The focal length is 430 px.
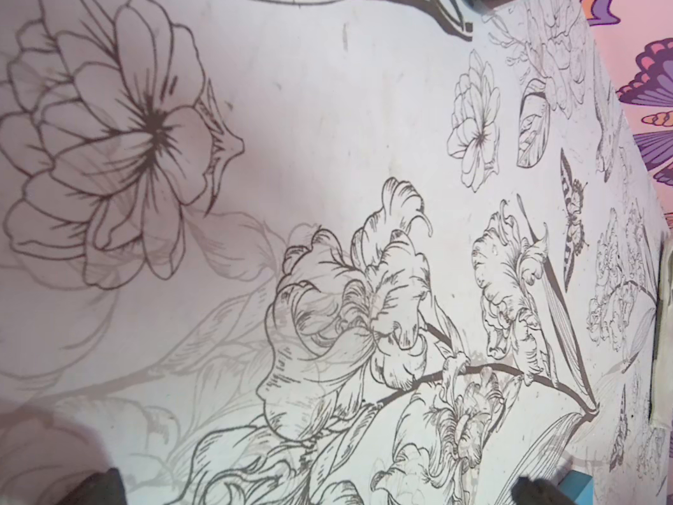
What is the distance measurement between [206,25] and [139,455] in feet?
0.327

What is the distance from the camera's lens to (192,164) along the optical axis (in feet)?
0.351

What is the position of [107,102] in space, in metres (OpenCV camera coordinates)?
(-0.050, -0.030, 0.093)

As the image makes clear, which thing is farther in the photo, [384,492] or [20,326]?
[384,492]

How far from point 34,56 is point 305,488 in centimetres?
12.9

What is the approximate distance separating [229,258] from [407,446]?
11.2 cm

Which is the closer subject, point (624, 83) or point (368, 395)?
point (368, 395)

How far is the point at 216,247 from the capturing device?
4.41 inches

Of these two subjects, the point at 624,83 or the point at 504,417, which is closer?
the point at 504,417

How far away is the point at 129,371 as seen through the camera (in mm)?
97

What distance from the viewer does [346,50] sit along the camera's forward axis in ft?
0.481

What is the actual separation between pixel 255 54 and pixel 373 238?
7.1 cm

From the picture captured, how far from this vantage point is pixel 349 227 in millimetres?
150

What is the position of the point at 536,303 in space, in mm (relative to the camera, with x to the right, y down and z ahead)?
(130, 31, 279)

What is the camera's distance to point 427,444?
0.188 meters

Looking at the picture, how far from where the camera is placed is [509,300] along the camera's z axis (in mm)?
248

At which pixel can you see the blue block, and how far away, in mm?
(580,485), 328 mm

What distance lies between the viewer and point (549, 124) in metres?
0.292
